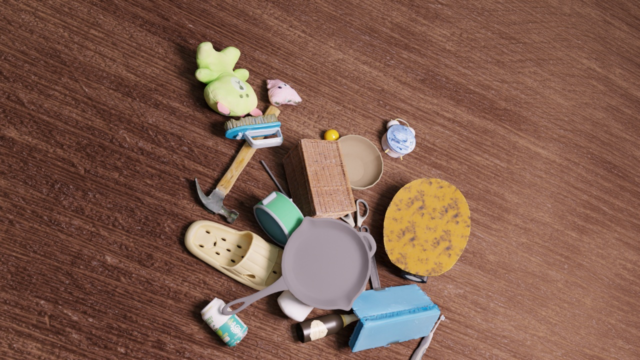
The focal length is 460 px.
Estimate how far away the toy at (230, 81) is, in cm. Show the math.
Endpoints: (209, 41), (234, 116)
Actual size ≈ 19.8 cm
Size in the image = sqrt((234 - 209)^2 + (116 - 41)^2) = 79 px
Distance from the camera = focal length * actual size / size in the image = 460 * 19.8 / 79 = 115.3 cm
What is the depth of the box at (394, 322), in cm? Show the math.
Endpoints: (354, 330), (440, 312)
Actual size ≈ 21.1 cm
Size in the image = sqrt((440 - 354)^2 + (330 - 312)^2) = 88 px
Distance from the camera = focal length * actual size / size in the image = 460 * 21.1 / 88 = 110.3 cm
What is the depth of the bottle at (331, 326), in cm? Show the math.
Endpoints: (296, 335), (358, 318)
Actual size ≈ 14.9 cm
Size in the image = sqrt((358 - 296)^2 + (335 - 318)^2) = 64 px
Distance from the camera = focal length * actual size / size in the image = 460 * 14.9 / 64 = 107.1 cm
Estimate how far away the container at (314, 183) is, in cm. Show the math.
Endpoints: (305, 138), (328, 217)
Actual size ≈ 20.1 cm
Size in the image = sqrt((328 - 305)^2 + (217 - 138)^2) = 82 px
Distance from the camera = focal length * actual size / size in the image = 460 * 20.1 / 82 = 112.8 cm
